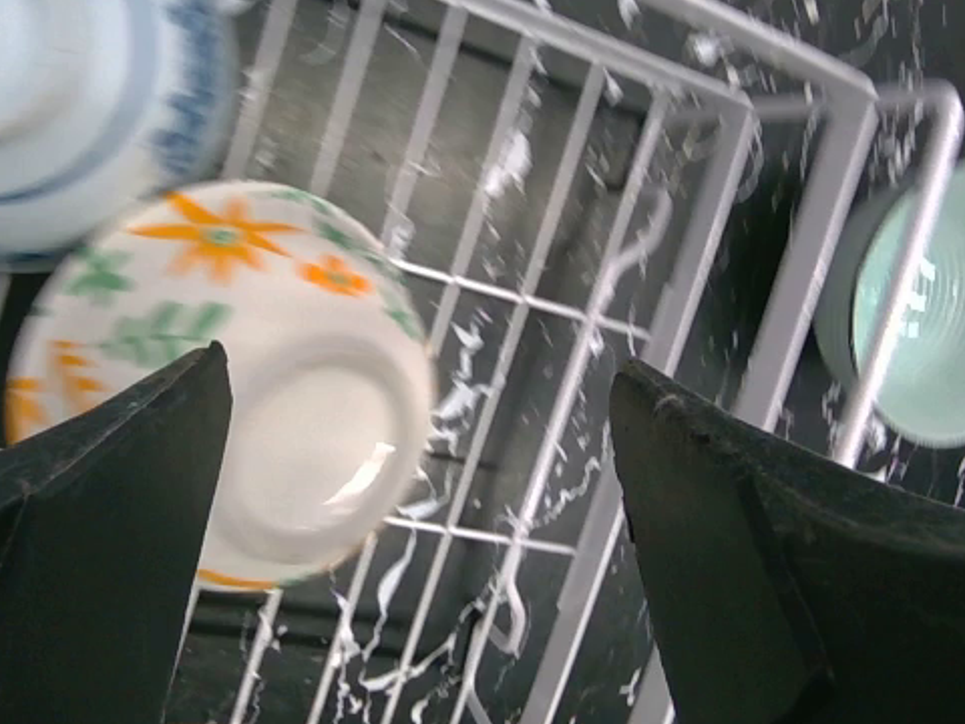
If the left and right halves of the photo were swapped, would the part of the dish rack near [839, 153] end up in the left half?
yes
If you stood in front of the camera looking at it, would the dish rack near [839, 153] be on your left?
yes
